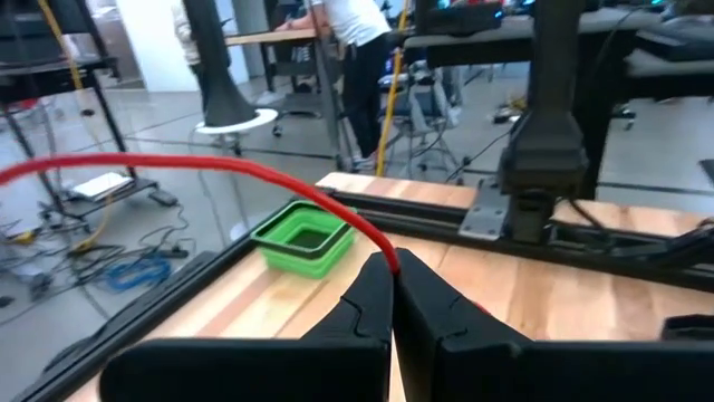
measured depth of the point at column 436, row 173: 2.40 metres.
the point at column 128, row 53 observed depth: 4.62 metres.
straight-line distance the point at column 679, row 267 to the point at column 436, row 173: 2.04 metres.
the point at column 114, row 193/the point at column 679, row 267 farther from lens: The point at column 114, row 193.
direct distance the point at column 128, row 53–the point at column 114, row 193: 3.24 metres.
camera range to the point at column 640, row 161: 2.36 metres.
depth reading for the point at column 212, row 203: 2.41 metres.
